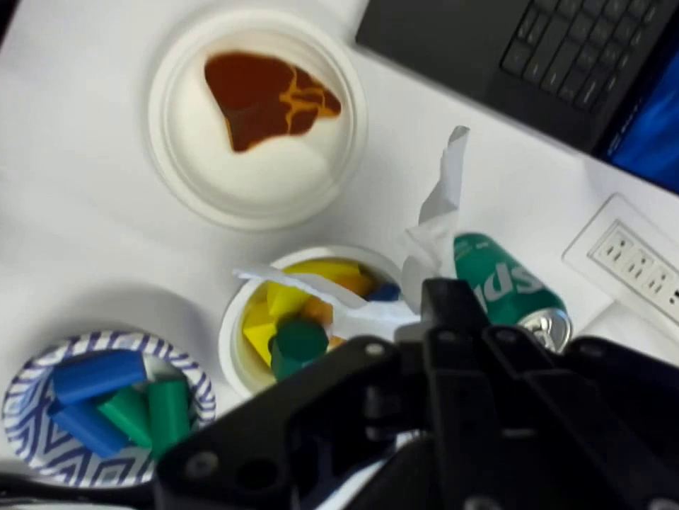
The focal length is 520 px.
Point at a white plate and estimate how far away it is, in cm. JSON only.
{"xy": [259, 188], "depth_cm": 39.9}
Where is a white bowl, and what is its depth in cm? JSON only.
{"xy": [247, 372], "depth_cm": 38.8}
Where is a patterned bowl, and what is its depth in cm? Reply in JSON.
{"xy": [49, 450], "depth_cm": 39.8}
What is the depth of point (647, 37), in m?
0.417
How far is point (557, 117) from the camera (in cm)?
43.6
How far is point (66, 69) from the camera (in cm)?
32.9
